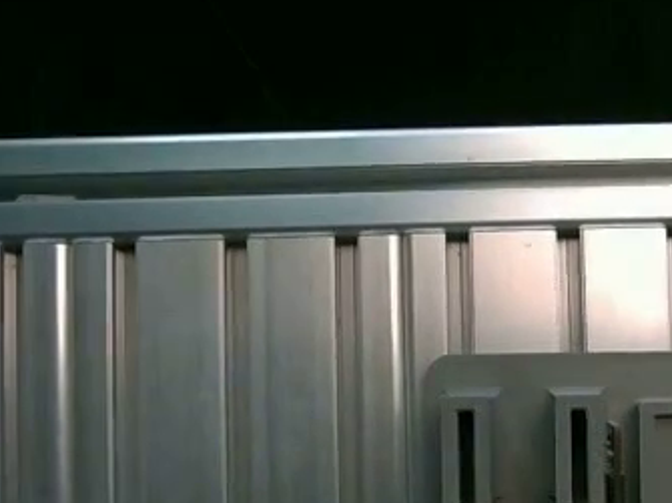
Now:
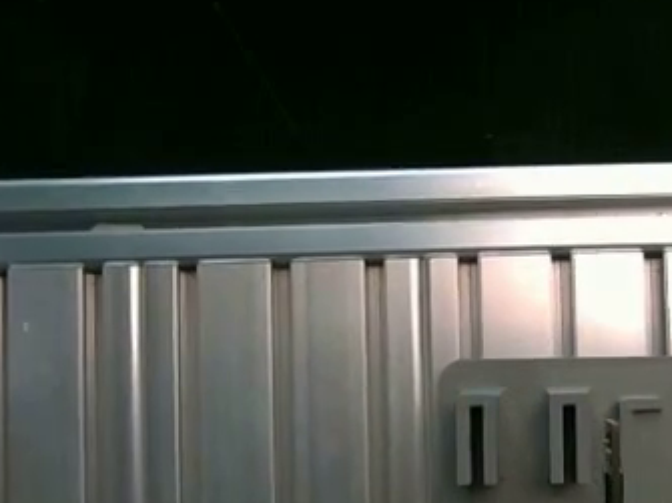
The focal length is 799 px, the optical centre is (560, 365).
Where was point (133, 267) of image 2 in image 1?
[59, 245]
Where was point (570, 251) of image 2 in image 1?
[579, 226]
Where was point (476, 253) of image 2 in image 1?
[467, 229]
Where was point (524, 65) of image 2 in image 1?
[525, 51]
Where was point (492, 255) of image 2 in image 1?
[486, 231]
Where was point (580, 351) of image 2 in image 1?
[591, 345]
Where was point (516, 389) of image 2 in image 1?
[514, 390]
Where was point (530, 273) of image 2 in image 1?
[531, 253]
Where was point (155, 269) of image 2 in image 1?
[86, 247]
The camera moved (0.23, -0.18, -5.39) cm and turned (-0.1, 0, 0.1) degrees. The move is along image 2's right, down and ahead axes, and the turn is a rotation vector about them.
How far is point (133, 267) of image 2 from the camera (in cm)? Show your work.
Same point in image 1: (59, 245)
Lens distortion: small
With the camera's turn undone = (59, 245) rotated by (0.1, 0, -0.1) degrees = (59, 244)
Shift in x = 59 - 133 = -74 px
Pixels from centre = 59 - 560 = -501 px
Depth = (focal length * move right - pixels from centre * move ahead) / shift = (799 * 0.23 - (-501) * (-5.39)) / (-74) = (183.77 - 2700.39) / (-74) = -2516.62 / (-74) = 34.0 cm
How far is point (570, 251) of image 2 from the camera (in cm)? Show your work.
Same point in image 1: (579, 226)
Lens distortion: small
With the camera's turn undone = (579, 226) rotated by (0.1, 0, -0.1) degrees = (579, 225)
Shift in y = 225 - 251 = -26 px
Pixels from centre = 225 - 365 = -140 px
Depth = (focal length * move down - pixels from centre * move ahead) / shift = (799 * (-0.18) - (-140) * (-5.39)) / (-26) = (-143.82 - 754.6) / (-26) = -898.42 / (-26) = 34.6 cm
